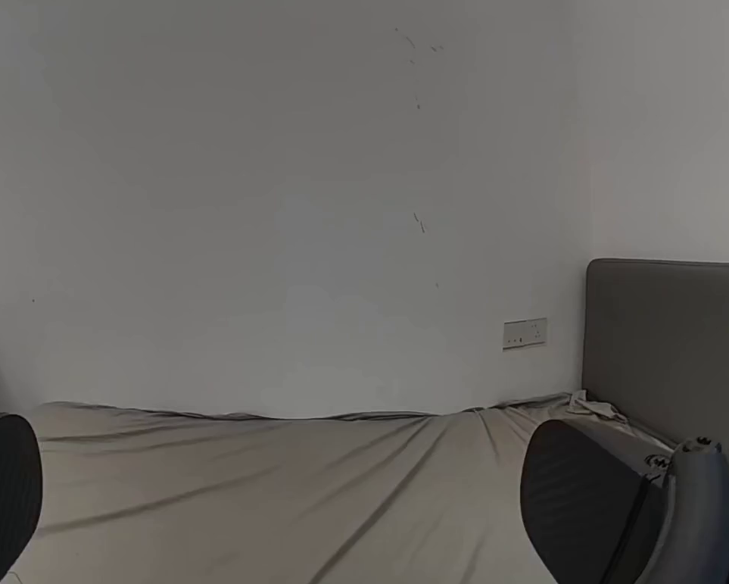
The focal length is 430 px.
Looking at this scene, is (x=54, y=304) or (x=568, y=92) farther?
(x=568, y=92)

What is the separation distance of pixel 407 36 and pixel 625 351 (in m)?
1.278

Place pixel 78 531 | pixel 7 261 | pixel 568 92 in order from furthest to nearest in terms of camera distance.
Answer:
pixel 568 92, pixel 7 261, pixel 78 531

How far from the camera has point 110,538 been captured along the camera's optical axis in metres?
0.690

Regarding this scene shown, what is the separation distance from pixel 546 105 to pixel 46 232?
1867 mm

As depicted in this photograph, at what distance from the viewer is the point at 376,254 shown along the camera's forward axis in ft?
4.546

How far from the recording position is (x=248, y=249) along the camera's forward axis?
52.08 inches

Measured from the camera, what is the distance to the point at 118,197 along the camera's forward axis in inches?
48.62

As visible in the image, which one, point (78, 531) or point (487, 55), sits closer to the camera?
point (78, 531)

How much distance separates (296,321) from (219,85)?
0.821 meters

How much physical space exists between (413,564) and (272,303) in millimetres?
886

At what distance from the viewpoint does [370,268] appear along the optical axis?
1.388 meters

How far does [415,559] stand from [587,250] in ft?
4.029

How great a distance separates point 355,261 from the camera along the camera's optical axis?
54.26 inches

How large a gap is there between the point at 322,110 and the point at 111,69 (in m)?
0.771

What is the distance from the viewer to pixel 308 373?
140.4cm

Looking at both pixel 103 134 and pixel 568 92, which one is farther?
pixel 568 92

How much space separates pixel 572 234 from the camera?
1.485 meters

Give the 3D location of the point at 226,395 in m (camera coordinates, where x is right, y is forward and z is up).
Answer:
(-0.446, 1.376, -0.356)

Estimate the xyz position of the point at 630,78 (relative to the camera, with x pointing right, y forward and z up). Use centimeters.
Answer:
(91.3, 114.3, 63.8)

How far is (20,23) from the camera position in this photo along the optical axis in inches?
41.66

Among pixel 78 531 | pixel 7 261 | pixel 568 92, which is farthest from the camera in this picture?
pixel 568 92

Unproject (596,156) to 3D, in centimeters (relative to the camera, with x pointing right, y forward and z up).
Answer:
(87.7, 141.1, 45.3)
